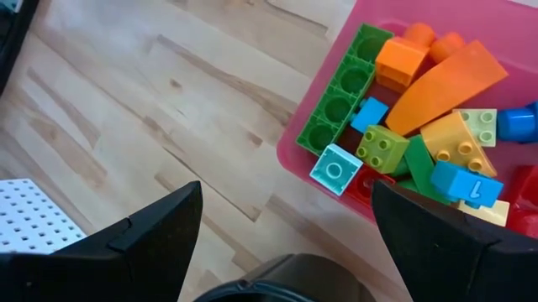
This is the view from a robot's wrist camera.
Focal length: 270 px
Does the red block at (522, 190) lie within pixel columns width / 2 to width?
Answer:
yes
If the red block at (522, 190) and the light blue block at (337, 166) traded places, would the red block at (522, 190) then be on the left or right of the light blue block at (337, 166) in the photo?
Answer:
left
